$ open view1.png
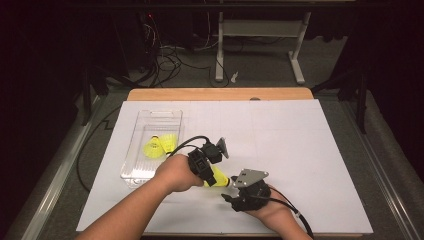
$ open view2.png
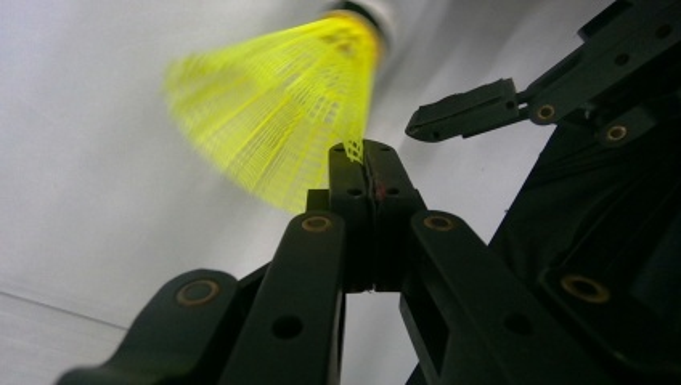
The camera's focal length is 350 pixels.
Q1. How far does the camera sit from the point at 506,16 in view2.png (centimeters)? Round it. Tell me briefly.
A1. Somewhere near 17 cm.

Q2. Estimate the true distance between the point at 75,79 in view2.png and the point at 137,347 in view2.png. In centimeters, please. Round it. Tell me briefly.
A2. I'd say 13 cm.

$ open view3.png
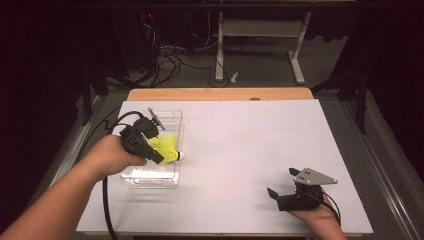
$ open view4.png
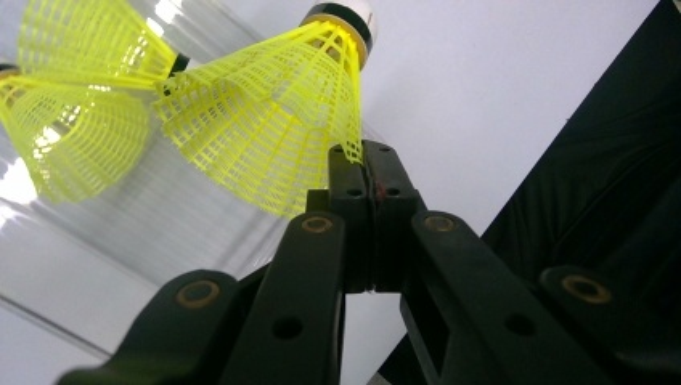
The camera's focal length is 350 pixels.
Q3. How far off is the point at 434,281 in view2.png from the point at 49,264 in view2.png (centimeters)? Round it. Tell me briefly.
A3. Best guess: 16 cm.

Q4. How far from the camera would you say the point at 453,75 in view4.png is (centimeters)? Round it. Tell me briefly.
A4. Maybe 25 cm.

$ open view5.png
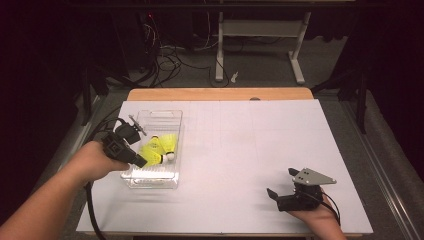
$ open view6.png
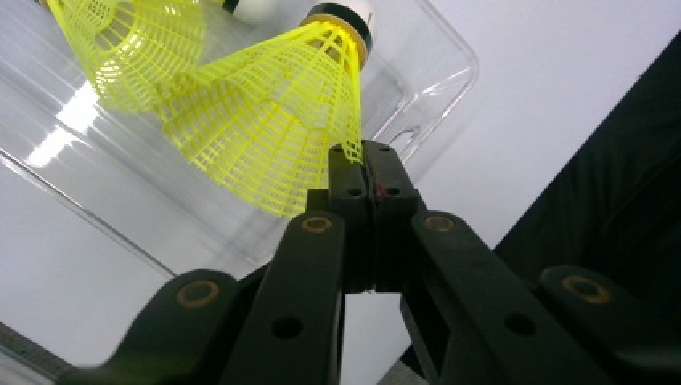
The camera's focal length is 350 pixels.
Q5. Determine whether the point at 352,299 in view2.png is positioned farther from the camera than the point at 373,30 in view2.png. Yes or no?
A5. Yes.

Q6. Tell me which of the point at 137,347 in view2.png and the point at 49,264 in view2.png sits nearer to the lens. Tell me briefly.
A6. Looks like the point at 137,347 in view2.png.

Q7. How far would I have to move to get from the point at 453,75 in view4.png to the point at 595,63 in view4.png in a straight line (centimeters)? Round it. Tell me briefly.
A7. Somewhere around 12 cm.

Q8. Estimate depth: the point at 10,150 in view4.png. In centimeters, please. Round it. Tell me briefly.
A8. Roughly 20 cm from the viewpoint.

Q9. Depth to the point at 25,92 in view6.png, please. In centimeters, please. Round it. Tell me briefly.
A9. The depth is 19 cm.

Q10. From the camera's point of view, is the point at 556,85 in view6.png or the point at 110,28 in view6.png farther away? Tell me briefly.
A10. I'd go with the point at 556,85 in view6.png.

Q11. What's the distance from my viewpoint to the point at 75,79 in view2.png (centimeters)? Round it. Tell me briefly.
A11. I'd say 13 cm.

